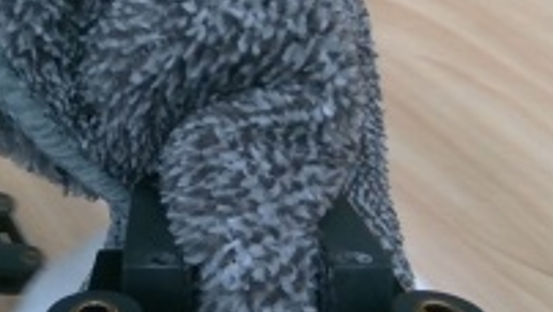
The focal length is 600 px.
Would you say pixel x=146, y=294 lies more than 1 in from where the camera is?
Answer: yes
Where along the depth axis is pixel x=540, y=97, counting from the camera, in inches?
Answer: about 11.6 in
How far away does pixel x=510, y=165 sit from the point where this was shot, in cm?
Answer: about 27.8 cm
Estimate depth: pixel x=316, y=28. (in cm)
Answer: about 9.0 cm
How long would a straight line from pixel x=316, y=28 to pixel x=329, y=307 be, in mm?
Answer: about 40 mm
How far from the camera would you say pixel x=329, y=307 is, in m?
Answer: about 0.077 m
